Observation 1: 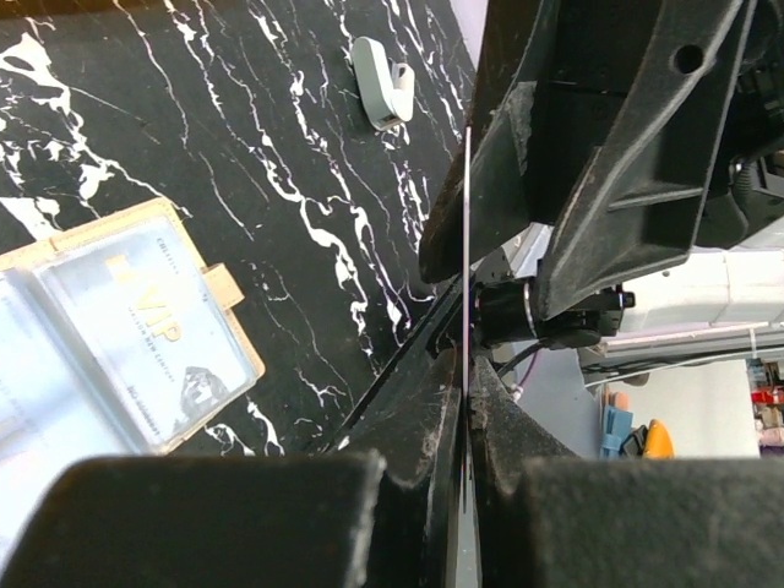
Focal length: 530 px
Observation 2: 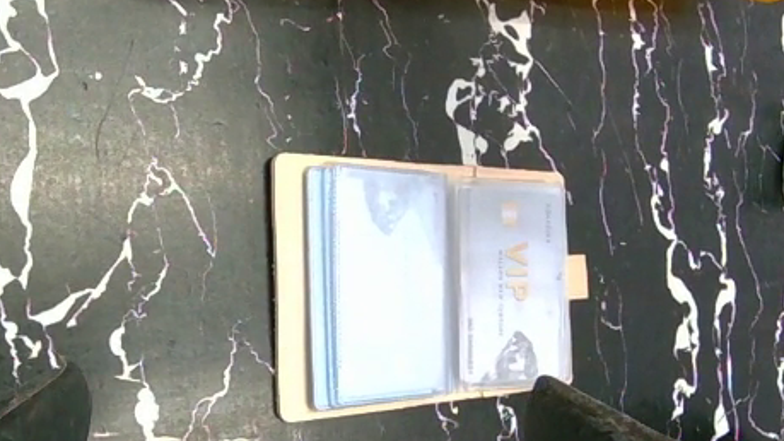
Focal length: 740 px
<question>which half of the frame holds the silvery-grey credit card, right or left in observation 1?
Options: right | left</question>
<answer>left</answer>
